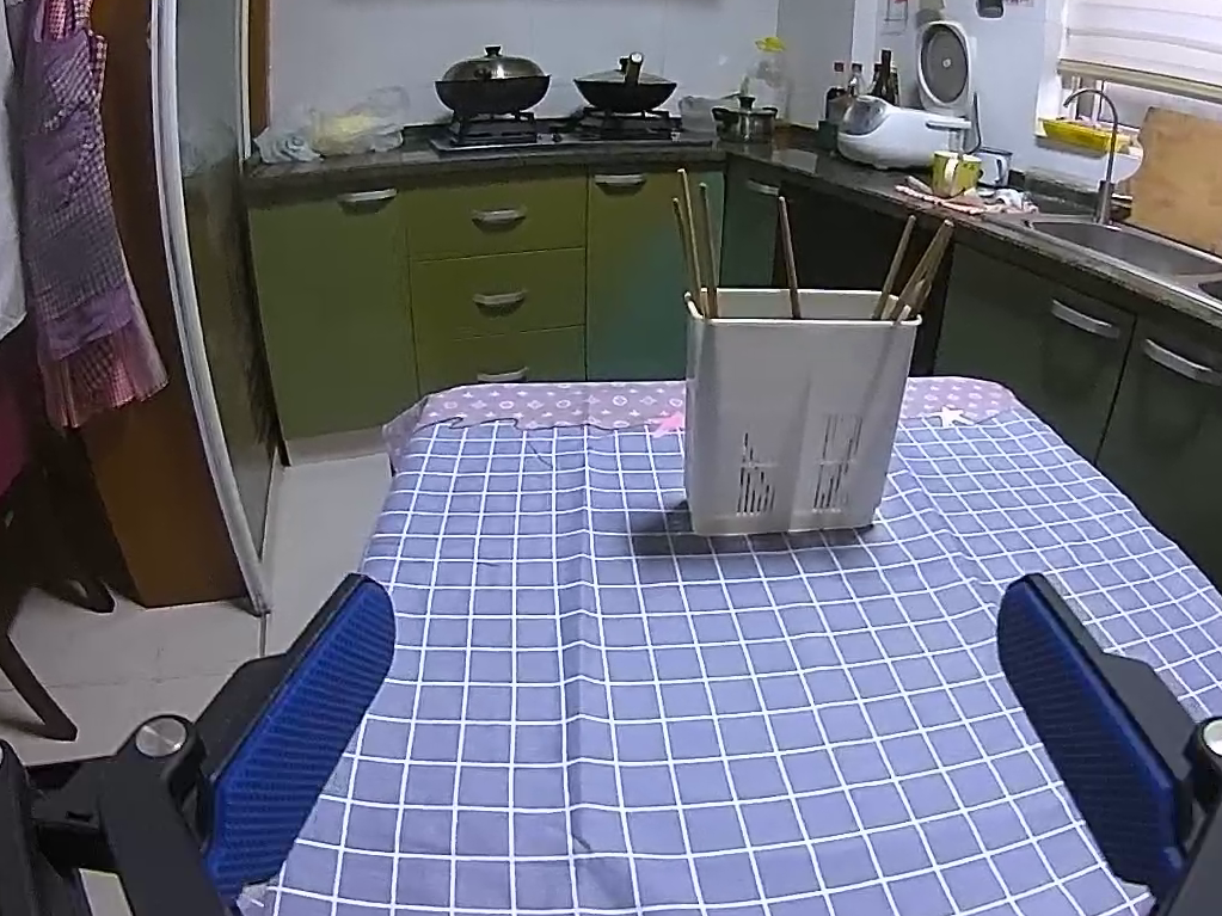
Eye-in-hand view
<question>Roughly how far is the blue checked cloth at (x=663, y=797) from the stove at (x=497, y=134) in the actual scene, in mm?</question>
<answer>1888mm</answer>
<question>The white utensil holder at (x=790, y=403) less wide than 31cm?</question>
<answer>yep</answer>
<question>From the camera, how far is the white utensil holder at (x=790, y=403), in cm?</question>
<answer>45.9cm</answer>
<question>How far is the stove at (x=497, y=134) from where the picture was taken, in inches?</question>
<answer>74.6in</answer>
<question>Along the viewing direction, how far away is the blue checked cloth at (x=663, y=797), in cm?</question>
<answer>30.4cm</answer>
